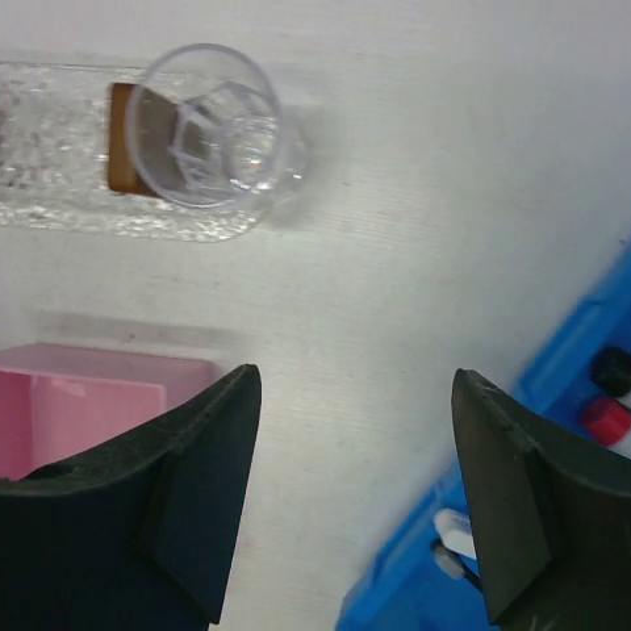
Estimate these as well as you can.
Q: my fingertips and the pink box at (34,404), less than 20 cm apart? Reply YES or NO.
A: NO
